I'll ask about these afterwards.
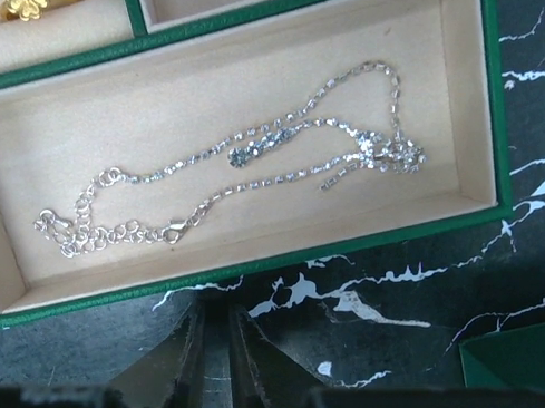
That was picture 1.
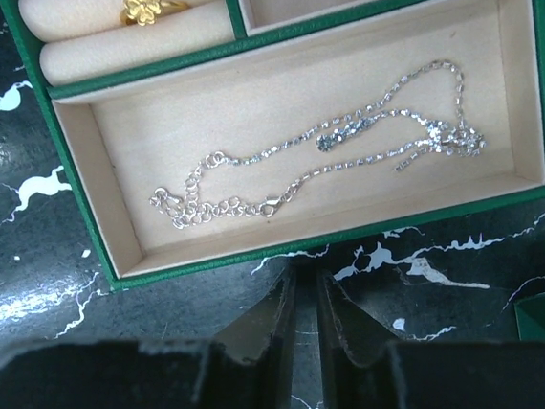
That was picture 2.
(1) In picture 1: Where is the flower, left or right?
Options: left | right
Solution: left
